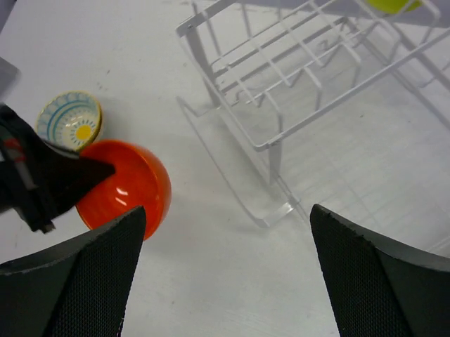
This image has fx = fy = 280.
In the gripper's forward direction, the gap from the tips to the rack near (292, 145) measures 263 millimetres.
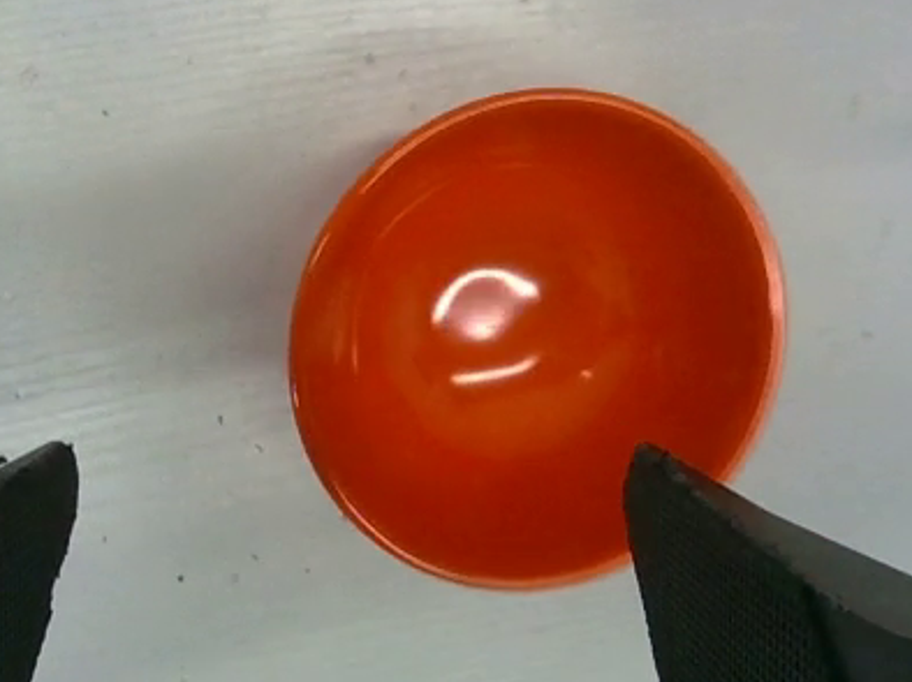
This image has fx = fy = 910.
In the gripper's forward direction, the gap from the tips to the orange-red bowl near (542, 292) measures 84 millimetres.
